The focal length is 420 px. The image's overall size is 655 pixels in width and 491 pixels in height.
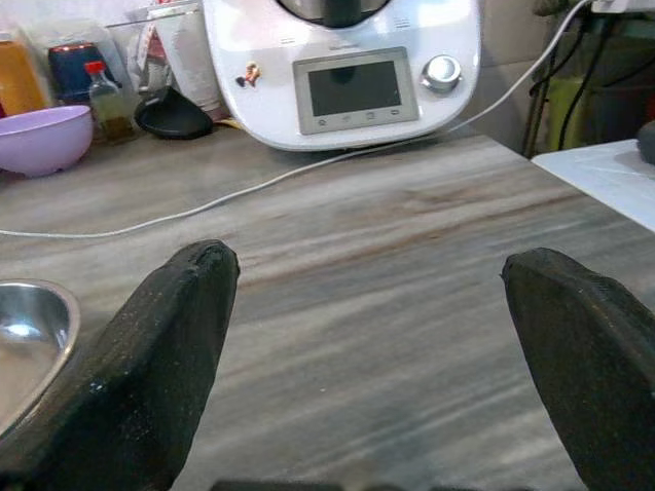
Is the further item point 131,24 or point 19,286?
point 131,24

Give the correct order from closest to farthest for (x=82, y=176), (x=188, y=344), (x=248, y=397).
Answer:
(x=188, y=344) → (x=248, y=397) → (x=82, y=176)

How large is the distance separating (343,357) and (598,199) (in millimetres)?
246

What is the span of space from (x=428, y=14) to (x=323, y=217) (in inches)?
10.81

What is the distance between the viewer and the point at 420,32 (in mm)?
438

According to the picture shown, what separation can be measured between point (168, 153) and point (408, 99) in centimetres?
31.6

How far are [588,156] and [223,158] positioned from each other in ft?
1.26

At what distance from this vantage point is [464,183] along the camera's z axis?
0.35 metres

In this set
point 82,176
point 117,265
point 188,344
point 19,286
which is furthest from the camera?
point 82,176

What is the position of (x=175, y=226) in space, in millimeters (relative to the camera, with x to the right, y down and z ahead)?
(-128, -16, 351)

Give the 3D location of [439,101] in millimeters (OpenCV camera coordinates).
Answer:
(115, -148, 424)

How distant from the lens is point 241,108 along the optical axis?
0.43 metres

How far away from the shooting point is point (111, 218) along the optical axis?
1.256ft

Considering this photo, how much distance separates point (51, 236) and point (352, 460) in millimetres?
336

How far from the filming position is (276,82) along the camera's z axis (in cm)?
43.3

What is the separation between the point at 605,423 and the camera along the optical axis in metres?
0.07

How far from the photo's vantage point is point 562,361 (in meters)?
0.08

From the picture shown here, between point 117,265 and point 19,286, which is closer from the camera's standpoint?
point 19,286

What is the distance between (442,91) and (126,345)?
0.43 metres

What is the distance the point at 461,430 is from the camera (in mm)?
161

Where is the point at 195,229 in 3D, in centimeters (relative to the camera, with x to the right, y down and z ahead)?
(-10.7, -1.3, 34.0)

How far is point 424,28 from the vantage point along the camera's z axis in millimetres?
439

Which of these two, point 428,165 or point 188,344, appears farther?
point 428,165
